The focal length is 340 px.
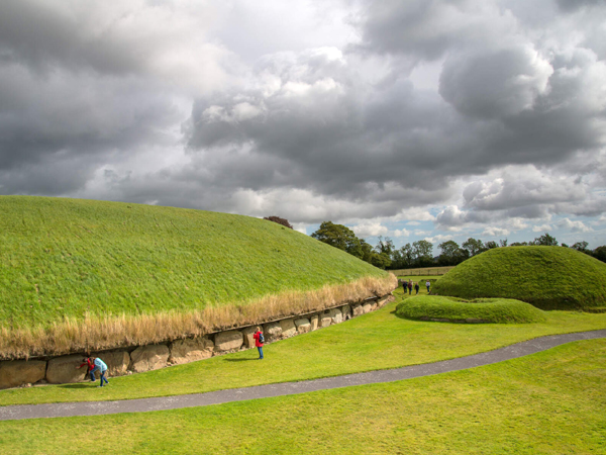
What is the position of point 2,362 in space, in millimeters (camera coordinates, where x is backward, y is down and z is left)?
(-14442, 5775, 12834)

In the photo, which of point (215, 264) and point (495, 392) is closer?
point (495, 392)

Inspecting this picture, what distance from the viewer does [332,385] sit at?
44.3 feet

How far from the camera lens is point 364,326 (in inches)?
1011

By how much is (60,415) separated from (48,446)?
2.70m

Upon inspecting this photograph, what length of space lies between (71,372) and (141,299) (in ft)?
16.9

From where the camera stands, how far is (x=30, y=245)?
847 inches

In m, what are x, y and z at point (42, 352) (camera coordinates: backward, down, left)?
(-14.90, 5.51, 11.45)

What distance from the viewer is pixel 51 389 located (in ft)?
46.9

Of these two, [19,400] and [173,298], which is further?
[173,298]

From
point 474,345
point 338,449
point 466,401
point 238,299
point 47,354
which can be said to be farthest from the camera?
point 238,299

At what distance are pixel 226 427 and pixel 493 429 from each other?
7.90 meters

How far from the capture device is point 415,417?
1077cm

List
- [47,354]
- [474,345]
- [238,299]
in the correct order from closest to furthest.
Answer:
[47,354]
[474,345]
[238,299]

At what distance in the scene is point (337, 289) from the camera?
2878 cm

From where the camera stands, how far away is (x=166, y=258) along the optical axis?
83.4 feet

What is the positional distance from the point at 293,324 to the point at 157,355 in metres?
9.25

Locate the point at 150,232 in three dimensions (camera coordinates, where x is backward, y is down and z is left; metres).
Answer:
(-29.38, 0.43, 13.14)

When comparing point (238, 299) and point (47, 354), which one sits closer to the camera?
point (47, 354)

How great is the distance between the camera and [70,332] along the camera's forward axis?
51.2 feet

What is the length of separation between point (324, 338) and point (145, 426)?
1319cm

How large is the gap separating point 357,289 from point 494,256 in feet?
63.4

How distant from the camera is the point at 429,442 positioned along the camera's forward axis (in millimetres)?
9319
